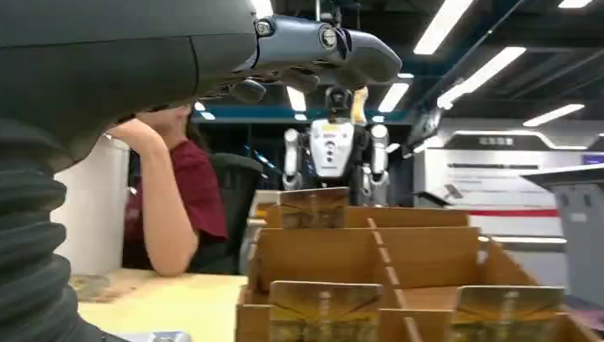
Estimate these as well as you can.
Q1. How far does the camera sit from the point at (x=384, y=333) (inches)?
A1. 8.2 in

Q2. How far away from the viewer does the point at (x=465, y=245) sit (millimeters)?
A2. 312 mm

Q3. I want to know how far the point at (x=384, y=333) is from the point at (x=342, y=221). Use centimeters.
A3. 10.2 cm

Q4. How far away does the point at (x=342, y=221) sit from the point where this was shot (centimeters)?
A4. 29.4 cm

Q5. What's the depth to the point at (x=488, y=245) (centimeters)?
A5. 30.6 cm

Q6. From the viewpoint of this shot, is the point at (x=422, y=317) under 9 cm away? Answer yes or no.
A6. no

